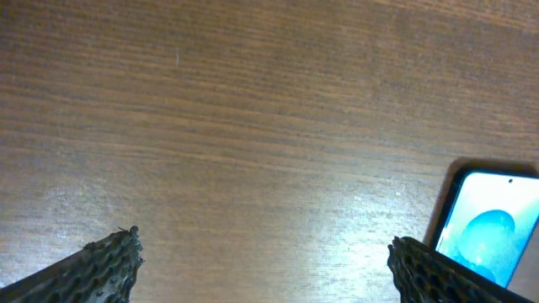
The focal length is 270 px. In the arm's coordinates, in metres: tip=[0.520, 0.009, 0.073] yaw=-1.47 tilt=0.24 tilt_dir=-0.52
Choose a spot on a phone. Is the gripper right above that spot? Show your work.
Phone: at (487, 223)
Going straight down, the gripper lands at: (250, 170)
Offset right in the image ≈ 0.177 m
Offset up in the image ≈ -0.045 m
Image right, in the arm's axes = (cos(yaw), sin(yaw)) = (cos(-1.47), sin(-1.47)) = (0.101, -0.995)
Image up, in the arm's axes = (-sin(yaw), cos(yaw)) = (0.995, 0.101)
Move = offset right × image right + offset up × image up = 0.177 × (0.101, -0.995) + (-0.045) × (0.995, 0.101) = (-0.027, -0.181) m
Goal = tip + move = (0.520, 0.009) + (-0.027, -0.181) = (0.493, -0.172) m
Distance to move = √((-0.027)² + (-0.181)²) = 0.183 m
Lined up (within 0.02 m)? 0.183 ≥ 0.02, so no
